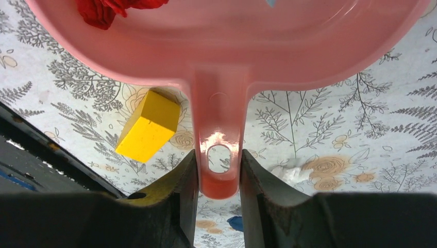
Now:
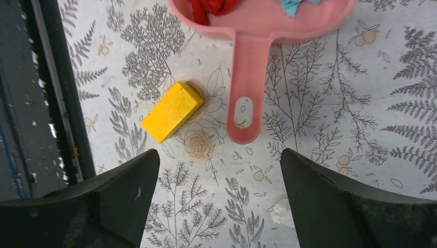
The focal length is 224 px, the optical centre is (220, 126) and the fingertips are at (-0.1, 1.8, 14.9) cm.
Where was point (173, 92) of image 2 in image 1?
[142, 125]
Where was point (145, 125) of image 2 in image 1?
[122, 152]
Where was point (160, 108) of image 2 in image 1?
[132, 140]
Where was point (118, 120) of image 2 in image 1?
[85, 130]
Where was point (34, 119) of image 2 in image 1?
out of view
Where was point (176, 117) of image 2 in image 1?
[154, 145]
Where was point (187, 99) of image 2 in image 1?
[161, 130]
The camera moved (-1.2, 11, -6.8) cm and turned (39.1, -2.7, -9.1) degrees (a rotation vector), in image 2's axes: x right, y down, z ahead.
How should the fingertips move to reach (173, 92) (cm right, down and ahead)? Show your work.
In image 1: (142, 125)
Lens distortion: small
With the camera's turn undone = (142, 125) rotated by (-39.1, 2.7, 9.1) degrees = (123, 287)
Parallax in y = 287 - 92 = 195 px
Pixels from centre = 287 - 126 = 161 px
Depth = (focal length × move down - pixels from centre × move ahead) / parallax = (224 × 11 - 161 × (-6.8)) / 195 = (2464 - (-1094.8)) / 195 = 3558.8 / 195 = 18.3 cm
Right of the camera = (x - centre x) × depth / focal length = (173 - 220) × 18.3 / 224 = -3.8 cm
Down from the camera = (y - centre y) × depth / focal length = (92 - 126) × 18.3 / 224 = -2.8 cm
From the fingertips = (right, down, depth) - fingertips = (-3.8, -2.8, 18.3) - (-0.1, 1.8, 14.9) = (-3.7, -4.6, 3.4) cm
If I closed now, would that point be between the fingertips? no
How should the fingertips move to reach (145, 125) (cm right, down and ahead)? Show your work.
In image 1: (122, 152)
Lens distortion: small
With the camera's turn undone = (122, 152) rotated by (-39.1, 2.7, 9.1) degrees = (82, 325)
Parallax in y = 325 - 125 = 200 px
Pixels from centre = 325 - 126 = 199 px
Depth = (focal length × move down - pixels from centre × move ahead) / parallax = (224 × 11 - 199 × (-6.8)) / 200 = (2464 - (-1353.2)) / 200 = 3817.2 / 200 = 19.1 cm
Right of the camera = (x - centre x) × depth / focal length = (145 - 220) × 19.1 / 224 = -6.4 cm
Down from the camera = (y - centre y) × depth / focal length = (125 - 126) × 19.1 / 224 = -0.1 cm
From the fingertips = (right, down, depth) - fingertips = (-6.4, -0.1, 19.1) - (-0.1, 1.8, 14.9) = (-6.3, -1.9, 4.2) cm
If I closed now, would that point be between the fingertips? no
